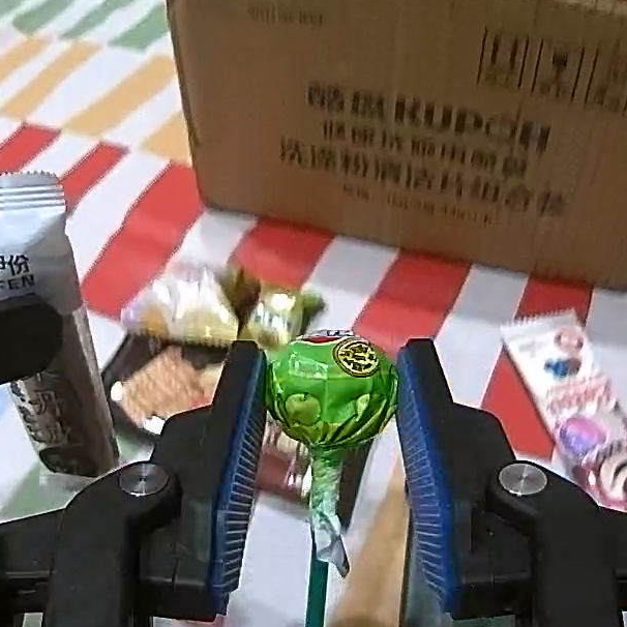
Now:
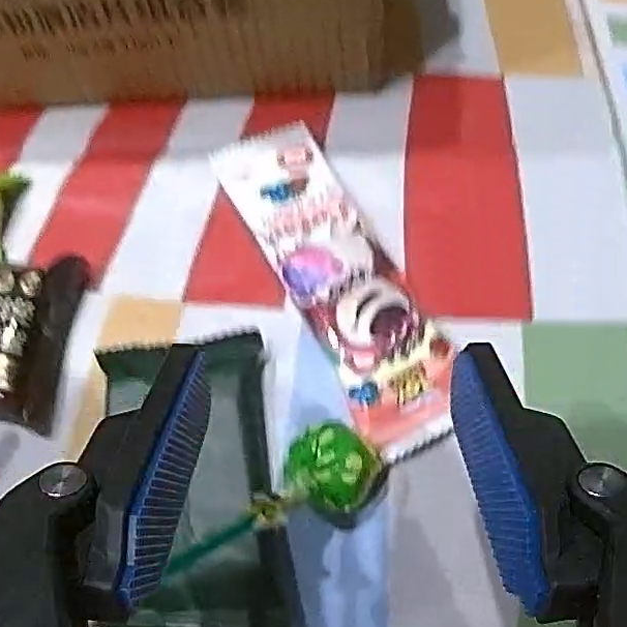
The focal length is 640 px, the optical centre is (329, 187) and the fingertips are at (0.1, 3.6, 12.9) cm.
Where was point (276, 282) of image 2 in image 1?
[548, 440]
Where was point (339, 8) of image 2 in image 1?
out of view
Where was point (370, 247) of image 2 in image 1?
[625, 426]
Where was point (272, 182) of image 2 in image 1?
[553, 359]
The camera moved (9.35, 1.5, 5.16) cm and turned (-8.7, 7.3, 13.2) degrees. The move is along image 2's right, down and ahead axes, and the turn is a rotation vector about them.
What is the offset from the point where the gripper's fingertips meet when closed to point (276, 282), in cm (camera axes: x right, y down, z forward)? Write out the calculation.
In image 1: (548, 440)
Lens distortion: too large to triangulate
Depth by eye ≈ 21.1 cm
Right of the camera = (x − centre x) × depth ÷ focal length = (276 − 329) × 21.1 ÷ 640 = -1.7 cm
Down from the camera = (y − centre y) × depth ÷ focal length = (282 − 187) × 21.1 ÷ 640 = 3.1 cm
From the fingertips = (right, down, depth) − fingertips = (-1.7, 3.1, 21.1) − (0.1, 3.6, 12.9) = (-1.8, -0.5, 8.2) cm
Would closing now pinch that exact spot? no
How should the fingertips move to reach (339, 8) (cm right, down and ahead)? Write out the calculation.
In image 1: out of view, so can't triangulate
Depth by eye ≈ 22.5 cm
Right of the camera = (x − centre x) × depth ÷ focal length = (339 − 329) × 22.5 ÷ 640 = 0.4 cm
Down from the camera = (y − centre y) × depth ÷ focal length = (8 − 187) × 22.5 ÷ 640 = -6.3 cm
From the fingertips = (right, down, depth) − fingertips = (0.4, -6.3, 22.5) − (0.1, 3.6, 12.9) = (0.3, -9.9, 9.6) cm
Would closing now pinch that exact spot? no
